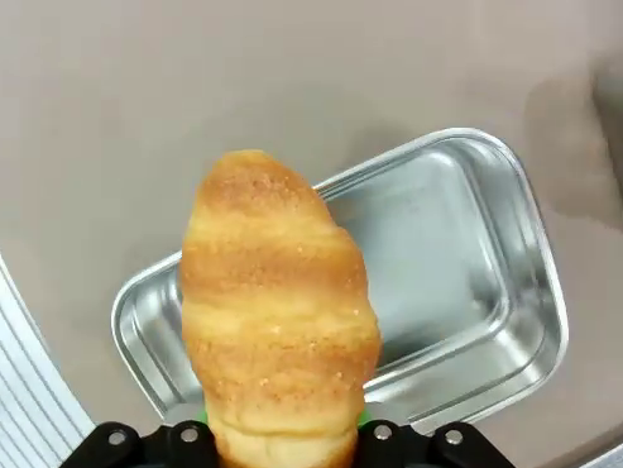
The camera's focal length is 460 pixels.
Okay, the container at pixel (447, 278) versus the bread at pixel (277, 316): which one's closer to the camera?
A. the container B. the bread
B.
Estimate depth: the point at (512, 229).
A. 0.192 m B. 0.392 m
A.
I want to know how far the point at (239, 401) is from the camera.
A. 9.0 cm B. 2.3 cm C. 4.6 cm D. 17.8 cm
A.
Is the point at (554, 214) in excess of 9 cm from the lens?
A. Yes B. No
A.
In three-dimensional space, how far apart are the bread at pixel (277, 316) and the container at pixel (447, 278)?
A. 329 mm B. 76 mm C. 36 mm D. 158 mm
D.
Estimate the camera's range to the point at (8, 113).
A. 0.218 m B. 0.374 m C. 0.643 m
A.
